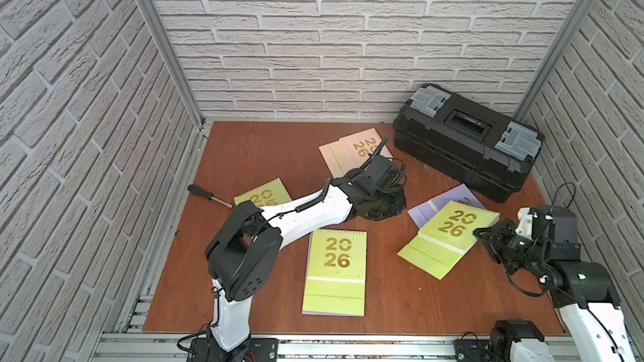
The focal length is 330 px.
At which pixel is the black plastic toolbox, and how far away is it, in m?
(488, 152), 0.928 m
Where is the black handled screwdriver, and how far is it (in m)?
(196, 189), 1.030 m
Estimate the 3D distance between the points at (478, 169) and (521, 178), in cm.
11.2
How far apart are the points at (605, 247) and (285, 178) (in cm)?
89.0
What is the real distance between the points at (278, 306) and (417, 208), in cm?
47.7
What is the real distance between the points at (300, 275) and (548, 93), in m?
0.972
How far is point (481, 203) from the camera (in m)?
1.005
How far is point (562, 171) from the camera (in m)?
1.021
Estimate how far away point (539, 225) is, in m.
0.573
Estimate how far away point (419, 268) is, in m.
0.755
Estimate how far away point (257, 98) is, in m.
1.201
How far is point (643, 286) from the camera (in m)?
0.746
